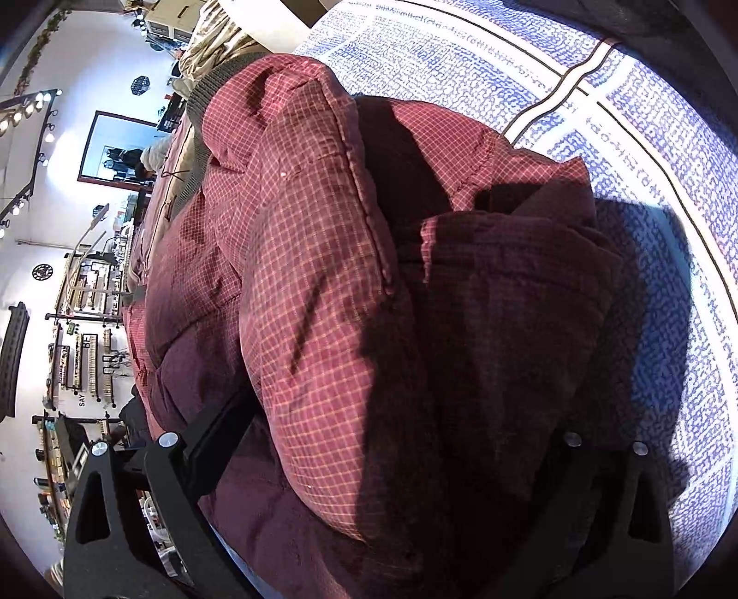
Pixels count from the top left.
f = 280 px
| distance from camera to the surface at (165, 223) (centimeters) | 86.8 |
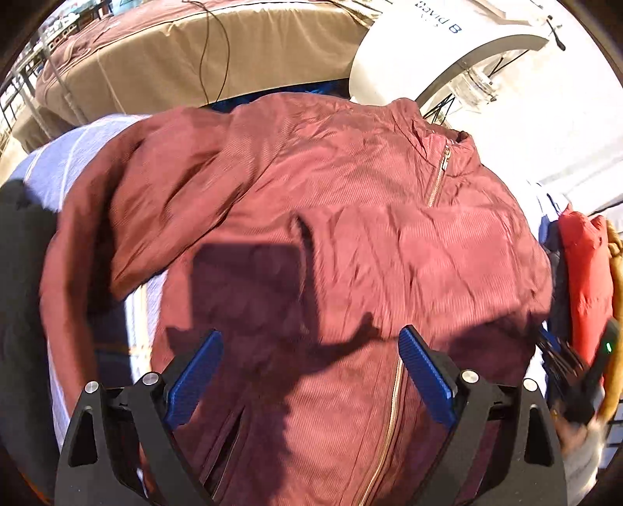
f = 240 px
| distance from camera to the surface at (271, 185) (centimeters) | 21.9 |
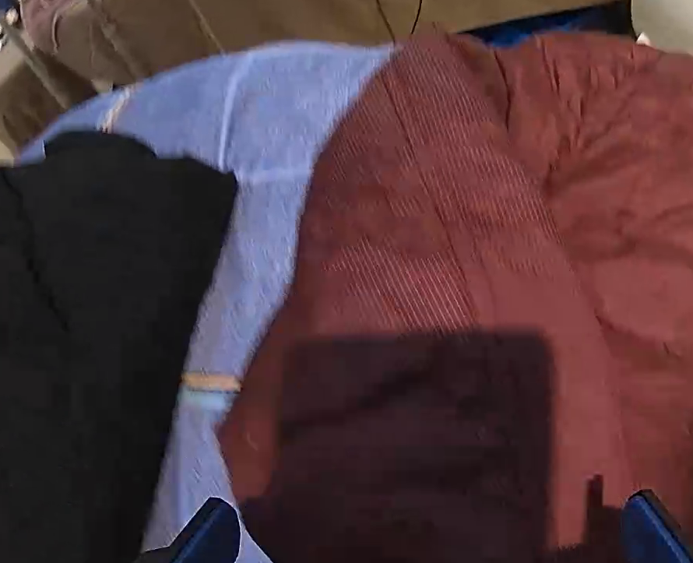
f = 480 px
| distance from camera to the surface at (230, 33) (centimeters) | 88.8 |
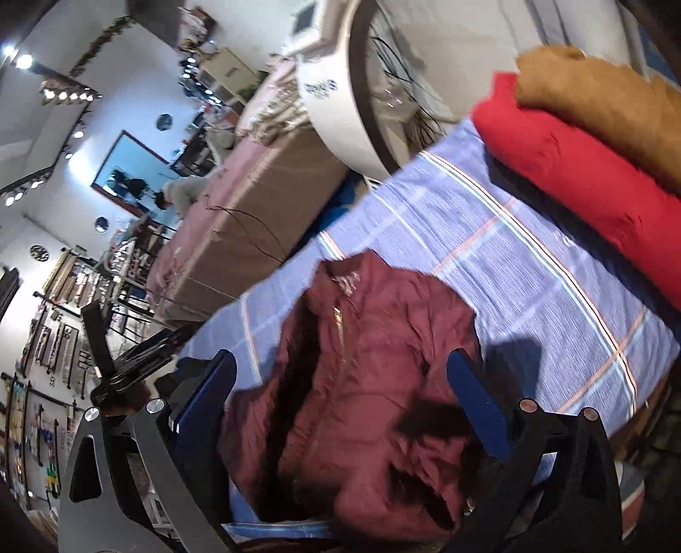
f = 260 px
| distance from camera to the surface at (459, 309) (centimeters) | 33.3 |
